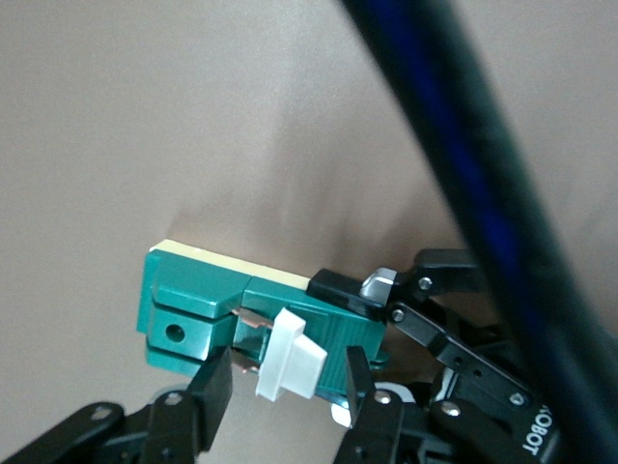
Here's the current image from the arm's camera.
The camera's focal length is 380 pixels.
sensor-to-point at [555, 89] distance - 6.3 in.
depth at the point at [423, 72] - 6.3 in.
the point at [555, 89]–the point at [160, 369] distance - 9.7 in.
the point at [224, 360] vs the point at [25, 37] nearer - The point at [224, 360].
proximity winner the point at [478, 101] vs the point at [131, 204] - The point at [478, 101].
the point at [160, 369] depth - 8.5 in.
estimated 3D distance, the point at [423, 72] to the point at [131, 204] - 6.1 in.
